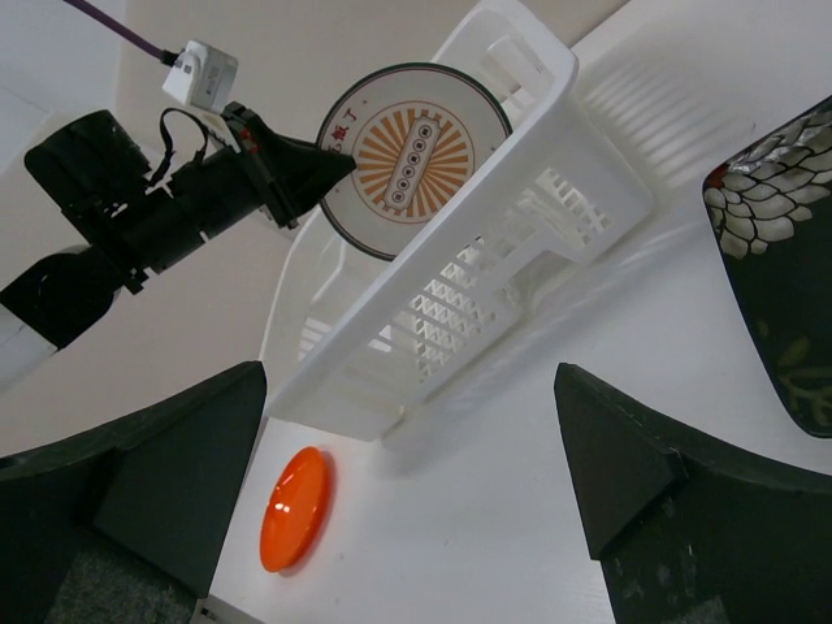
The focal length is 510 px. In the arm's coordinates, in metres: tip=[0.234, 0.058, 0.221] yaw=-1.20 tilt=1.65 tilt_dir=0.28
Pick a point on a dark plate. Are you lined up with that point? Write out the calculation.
Dark plate: at (767, 195)
Spot straight below the gripper: (758, 556)
Gap right in the image ≈ 0.100 m
Gap up in the image ≈ 0.175 m
Image right, in the arm's axes = (cos(yaw), sin(yaw)) = (cos(-1.20), sin(-1.20)) = (0.362, -0.932)
Image up, in the arm's axes = (-sin(yaw), cos(yaw)) = (0.932, 0.362)
Move = gap right · image right + gap up · image up = 0.100 · (0.362, -0.932) + 0.175 · (0.932, 0.362) = (0.199, -0.030) m
New position = tip + move = (0.234, 0.058) + (0.199, -0.030) = (0.433, 0.028) m
Length of the move = √(0.199² + (-0.030)²) = 0.201 m
Lined up (within 0.02 m)? 0.201 ≥ 0.02, so no
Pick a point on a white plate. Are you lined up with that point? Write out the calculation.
White plate: at (417, 124)
Spot straight below the gripper: (758, 556)
Gap right in the image ≈ -0.069 m
Gap up in the image ≈ 0.374 m
Image right, in the arm's axes = (cos(yaw), sin(yaw)) = (cos(-1.20), sin(-1.20)) = (0.362, -0.932)
Image up, in the arm's axes = (-sin(yaw), cos(yaw)) = (0.932, 0.362)
Move = gap right · image right + gap up · image up = -0.069 · (0.362, -0.932) + 0.374 · (0.932, 0.362) = (0.324, 0.200) m
New position = tip + move = (0.234, 0.058) + (0.324, 0.200) = (0.558, 0.258) m
Length of the move = √(0.324² + 0.200²) = 0.381 m
Lined up (within 0.02 m)? 0.381 ≥ 0.02, so no
